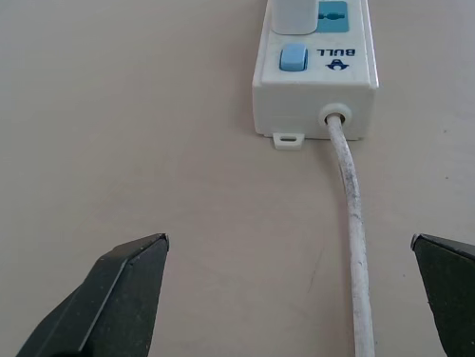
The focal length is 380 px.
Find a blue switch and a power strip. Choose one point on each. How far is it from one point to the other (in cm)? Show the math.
Blue switch: at (294, 57), depth ~ 16.9 cm
Power strip: at (316, 74), depth ~ 16.7 cm
Gap in the image plane ~ 1.3 cm
Depth gap = 16.9 - 16.7 = 0.2 cm
Total distance = sqrt(gap in the image plane**2 + depth gap**2) = sqrt(1.3**2 + 0.2**2) = 1.3 cm
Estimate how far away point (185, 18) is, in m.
0.261
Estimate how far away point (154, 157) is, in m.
0.192
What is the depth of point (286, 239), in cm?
16.3
